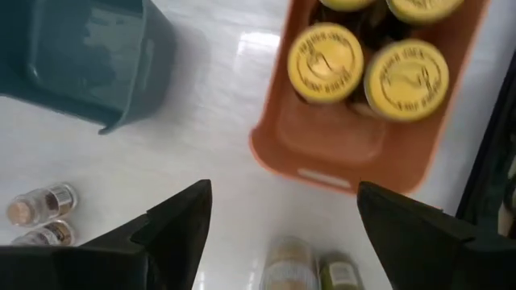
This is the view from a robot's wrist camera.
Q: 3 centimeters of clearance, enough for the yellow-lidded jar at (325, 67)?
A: nope
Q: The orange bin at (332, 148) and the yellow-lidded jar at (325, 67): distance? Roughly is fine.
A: about 13 centimeters
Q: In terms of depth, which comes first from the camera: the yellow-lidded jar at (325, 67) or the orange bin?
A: the yellow-lidded jar
